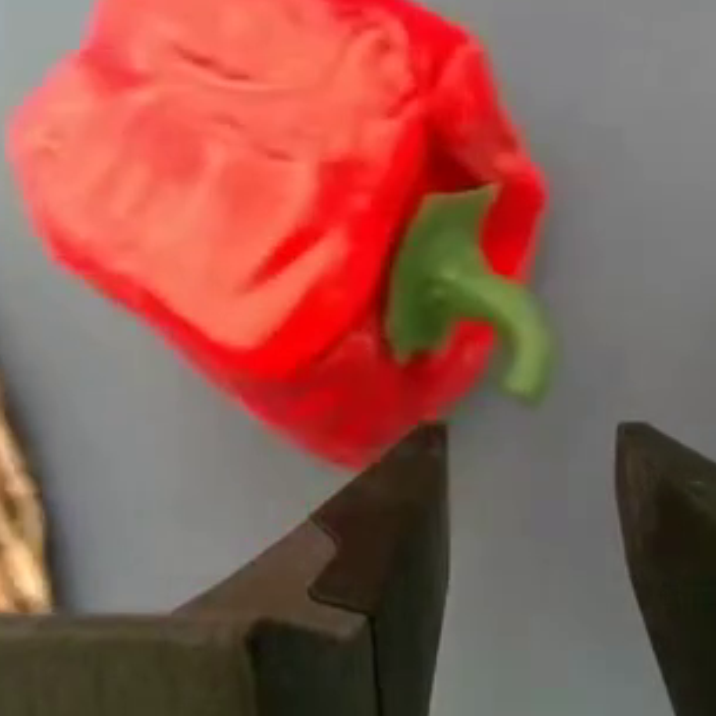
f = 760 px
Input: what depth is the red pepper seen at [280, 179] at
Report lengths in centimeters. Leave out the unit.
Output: 9.3
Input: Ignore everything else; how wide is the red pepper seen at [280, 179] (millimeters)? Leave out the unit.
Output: 55
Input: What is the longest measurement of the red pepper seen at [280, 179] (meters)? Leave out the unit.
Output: 0.081
